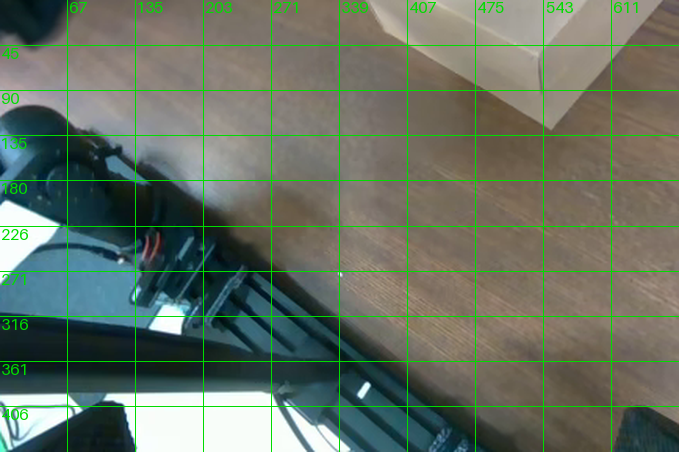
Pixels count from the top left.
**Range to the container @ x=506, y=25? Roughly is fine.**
Around 31 centimetres.

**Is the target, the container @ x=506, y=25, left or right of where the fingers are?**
Going by the photo, right.

